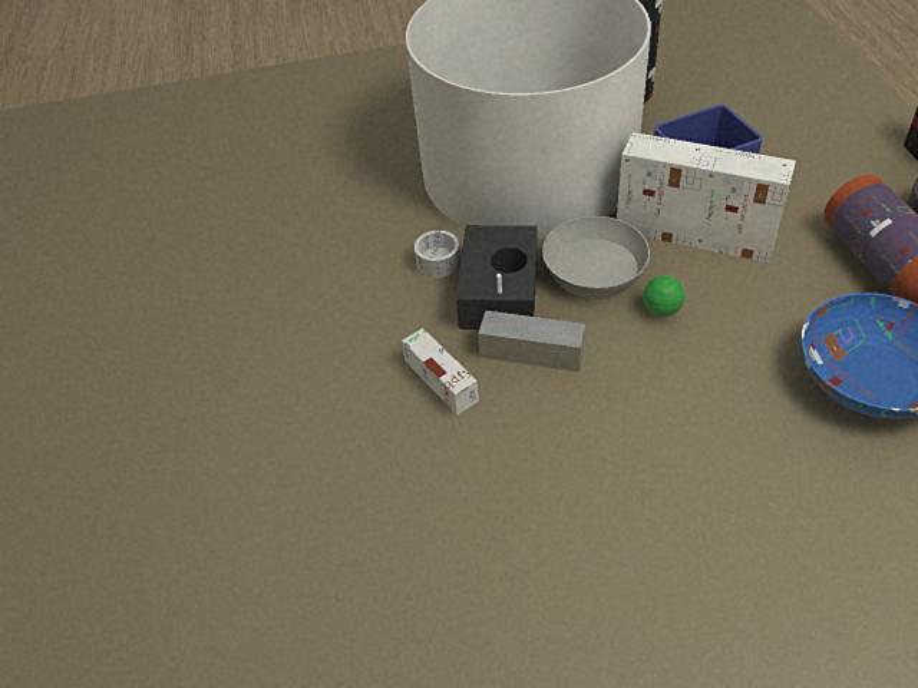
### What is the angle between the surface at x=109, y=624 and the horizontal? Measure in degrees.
Around 0°.

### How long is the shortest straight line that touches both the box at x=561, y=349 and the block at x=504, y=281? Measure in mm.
Around 7 millimeters.

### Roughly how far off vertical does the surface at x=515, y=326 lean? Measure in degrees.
Around 90°.

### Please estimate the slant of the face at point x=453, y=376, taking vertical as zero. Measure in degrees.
Around 90°.

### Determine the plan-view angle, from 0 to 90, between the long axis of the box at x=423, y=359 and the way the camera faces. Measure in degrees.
Around 32°.

